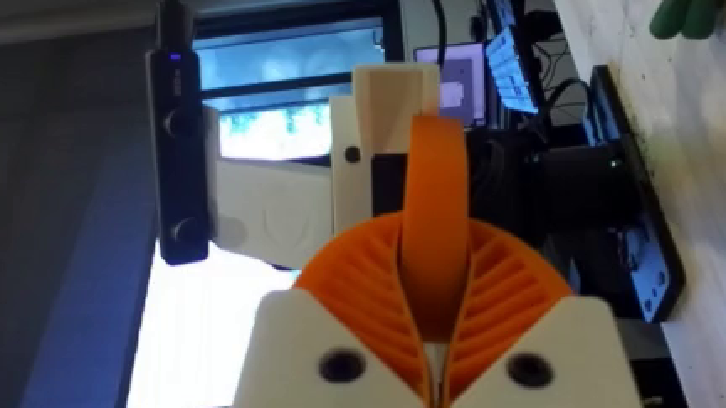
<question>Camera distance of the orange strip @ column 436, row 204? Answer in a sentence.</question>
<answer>It's roughly 15 centimetres from the lens.</answer>
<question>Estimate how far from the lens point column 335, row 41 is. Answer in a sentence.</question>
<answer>The depth is 302 centimetres.</answer>
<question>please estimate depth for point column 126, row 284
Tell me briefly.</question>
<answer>Somewhere near 240 centimetres.</answer>
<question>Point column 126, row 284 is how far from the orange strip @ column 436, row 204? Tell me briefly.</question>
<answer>~245 centimetres</answer>
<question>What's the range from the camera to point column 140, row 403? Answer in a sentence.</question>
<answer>It's about 222 centimetres away.</answer>
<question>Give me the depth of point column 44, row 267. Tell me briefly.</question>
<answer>Estimated at 247 centimetres.</answer>
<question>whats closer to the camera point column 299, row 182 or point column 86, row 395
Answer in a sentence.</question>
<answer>Point column 299, row 182 is closest.</answer>
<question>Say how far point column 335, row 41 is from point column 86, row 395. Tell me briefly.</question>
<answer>Approximately 185 centimetres.</answer>
